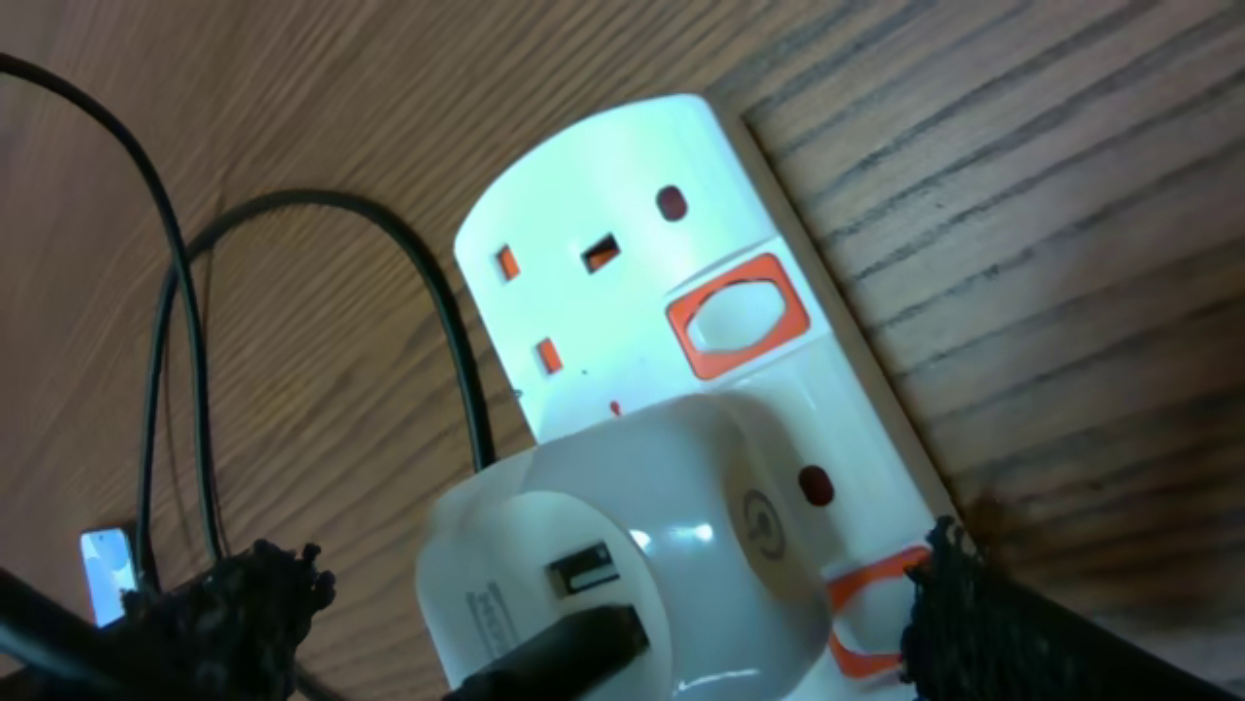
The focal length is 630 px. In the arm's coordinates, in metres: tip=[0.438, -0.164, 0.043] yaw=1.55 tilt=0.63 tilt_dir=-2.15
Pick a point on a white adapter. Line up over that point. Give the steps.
White adapter: at (642, 555)
Where the gripper would land: (616, 579)
Error right in the image ≈ 0.009 m
Error up in the image ≈ 0.008 m
Image right, in the arm's axes = (cos(yaw), sin(yaw)) = (cos(1.55), sin(1.55)) = (0.021, 1.000)
Image up, in the arm's axes = (-sin(yaw), cos(yaw)) = (-1.000, 0.021)
Move = error right · image right + error up · image up = 0.009 · (0.021, 1.000) + 0.008 · (-1.000, 0.021) = (-0.008, 0.009) m
New position = tip + move = (0.438, -0.164) + (-0.008, 0.009) = (0.430, -0.155) m
Distance to move = √((-0.008)² + 0.009²) = 0.012 m
Lined up to begin with (within 0.02 m)? 0.012 < 0.02, so yes
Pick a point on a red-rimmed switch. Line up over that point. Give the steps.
Red-rimmed switch: at (734, 326)
Where the gripper would land: (616, 579)
Error right in the image ≈ 0.007 m
Error up in the image ≈ 0.036 m
Image right, in the arm's axes = (cos(yaw), sin(yaw)) = (cos(1.55), sin(1.55)) = (0.021, 1.000)
Image up, in the arm's axes = (-sin(yaw), cos(yaw)) = (-1.000, 0.021)
Move = error right · image right + error up · image up = 0.007 · (0.021, 1.000) + 0.036 · (-1.000, 0.021) = (-0.036, 0.008) m
New position = tip + move = (0.438, -0.164) + (-0.036, 0.008) = (0.402, -0.156) m
Distance to move = √((-0.036)² + 0.008²) = 0.037 m
Lined up to begin with (within 0.02 m)? 0.037 ≥ 0.02, so no
